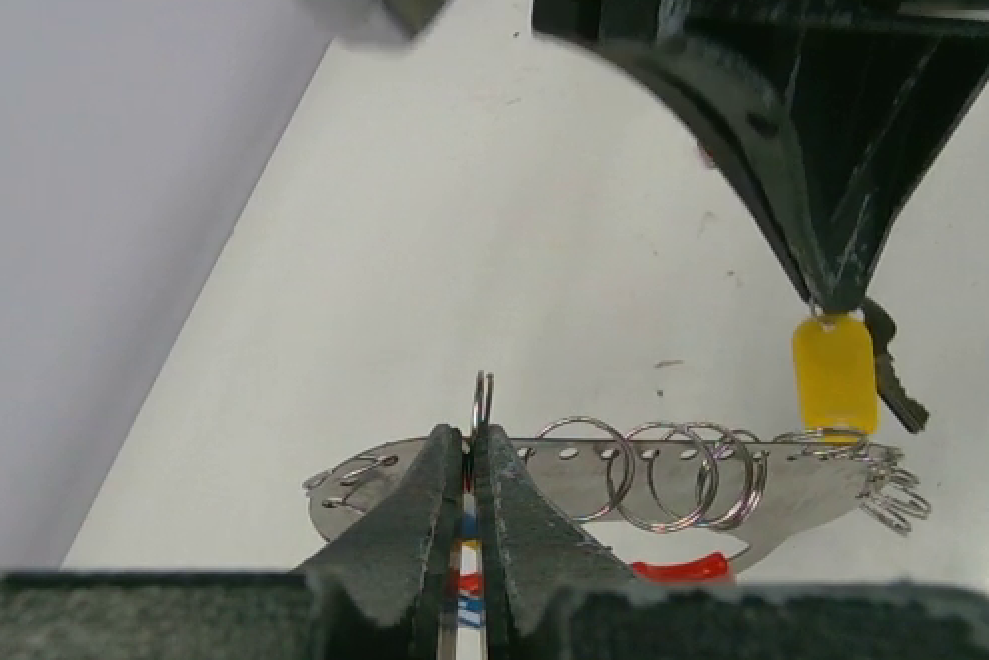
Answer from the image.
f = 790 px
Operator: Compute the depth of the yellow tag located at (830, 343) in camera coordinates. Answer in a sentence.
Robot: Its depth is about 9.0 inches.
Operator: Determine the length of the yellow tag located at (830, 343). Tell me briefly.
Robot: About 1.3 inches.
